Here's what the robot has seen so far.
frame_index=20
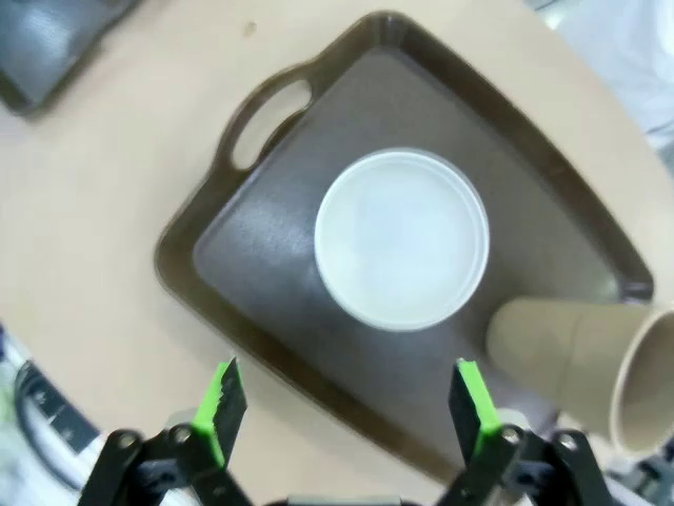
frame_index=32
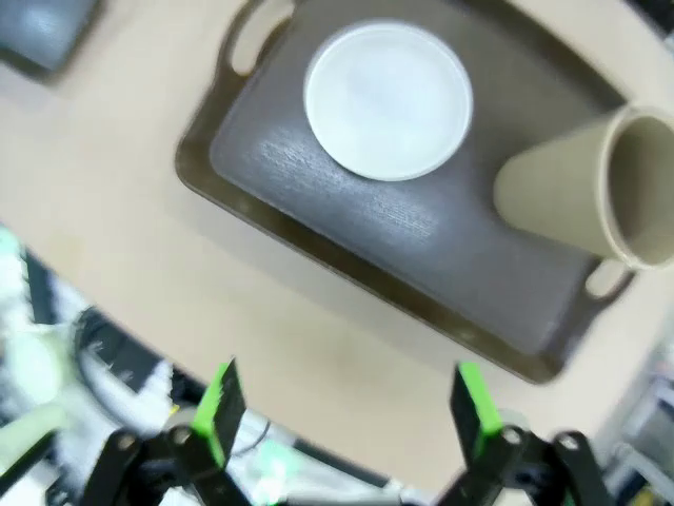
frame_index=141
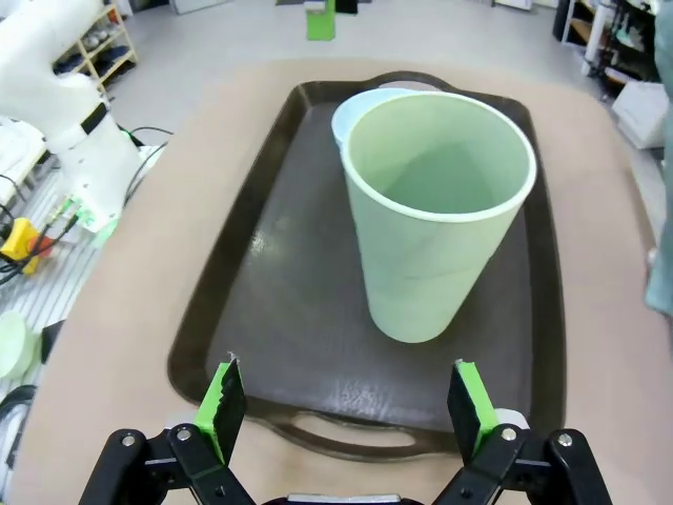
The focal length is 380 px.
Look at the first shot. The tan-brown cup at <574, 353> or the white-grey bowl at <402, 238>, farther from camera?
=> The white-grey bowl, it's more distant.
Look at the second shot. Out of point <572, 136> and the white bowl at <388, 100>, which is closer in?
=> Going with point <572, 136>.
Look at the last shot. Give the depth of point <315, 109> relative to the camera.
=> Its depth is about 43.1 centimeters.
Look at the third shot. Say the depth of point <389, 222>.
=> About 15.2 centimeters.
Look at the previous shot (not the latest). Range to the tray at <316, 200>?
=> Around 30.4 centimeters.
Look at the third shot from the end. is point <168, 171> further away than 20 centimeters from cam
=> Yes.
